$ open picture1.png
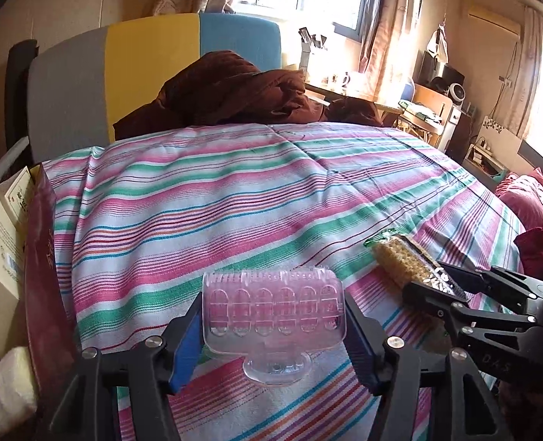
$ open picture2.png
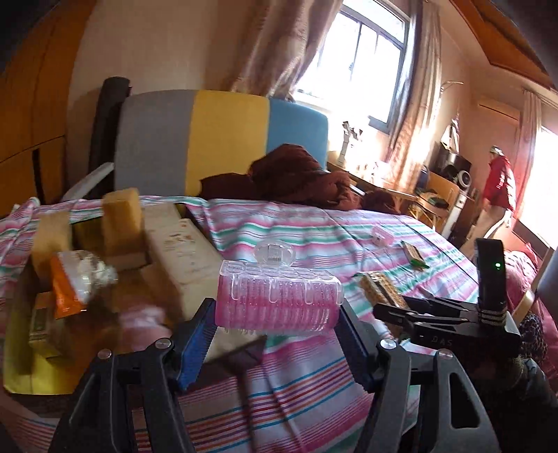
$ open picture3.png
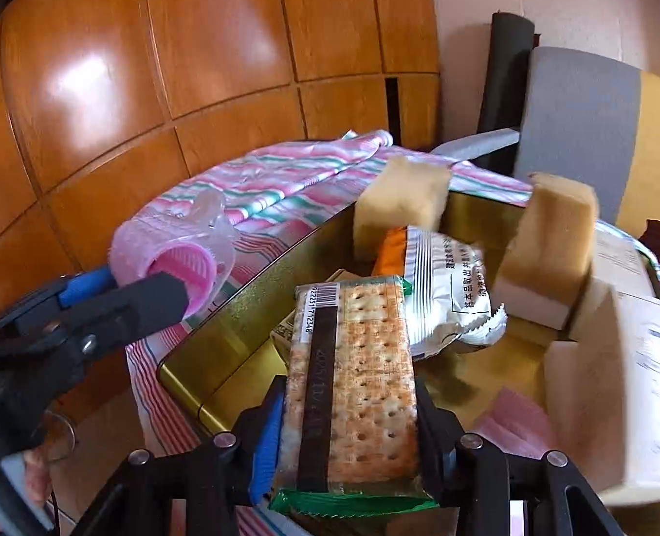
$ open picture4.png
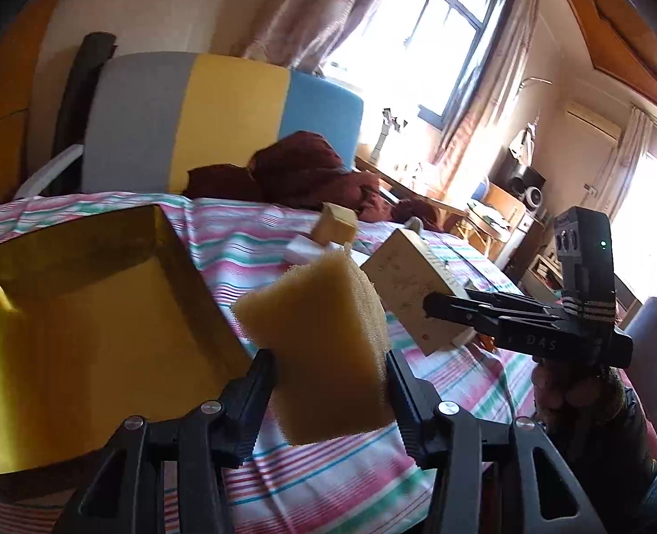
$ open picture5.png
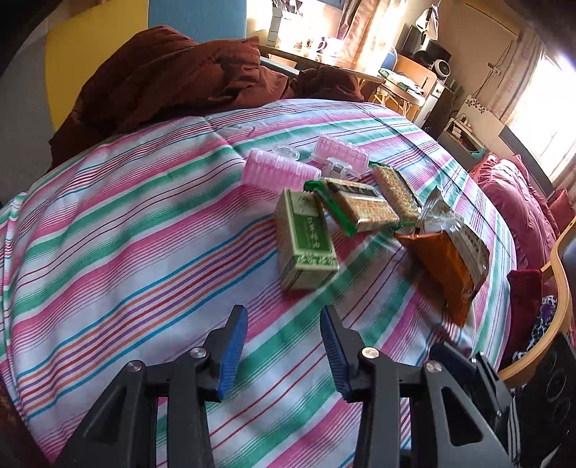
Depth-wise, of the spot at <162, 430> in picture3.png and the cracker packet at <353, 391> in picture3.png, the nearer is the cracker packet at <353, 391> in picture3.png.
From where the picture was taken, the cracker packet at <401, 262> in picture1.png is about 16.2 cm away.
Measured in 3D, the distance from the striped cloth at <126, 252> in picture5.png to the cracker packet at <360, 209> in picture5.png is 18.1 cm.
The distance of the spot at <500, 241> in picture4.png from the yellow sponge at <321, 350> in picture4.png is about 240.6 cm.
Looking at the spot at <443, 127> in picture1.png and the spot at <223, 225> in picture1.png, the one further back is the spot at <443, 127> in picture1.png.
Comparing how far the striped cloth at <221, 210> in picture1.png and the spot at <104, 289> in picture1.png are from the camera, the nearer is the spot at <104, 289> in picture1.png.
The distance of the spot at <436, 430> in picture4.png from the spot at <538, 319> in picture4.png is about 13.7 cm.
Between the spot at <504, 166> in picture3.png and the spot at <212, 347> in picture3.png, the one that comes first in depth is the spot at <212, 347> in picture3.png.
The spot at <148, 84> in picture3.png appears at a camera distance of 52.9 cm.
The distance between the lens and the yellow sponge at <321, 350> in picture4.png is 10.5 cm.
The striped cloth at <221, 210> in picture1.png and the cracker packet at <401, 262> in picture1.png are 16.2 cm apart.
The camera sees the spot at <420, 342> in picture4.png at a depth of 20.7 cm.
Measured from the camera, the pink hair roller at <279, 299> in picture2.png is 10.3 cm away.
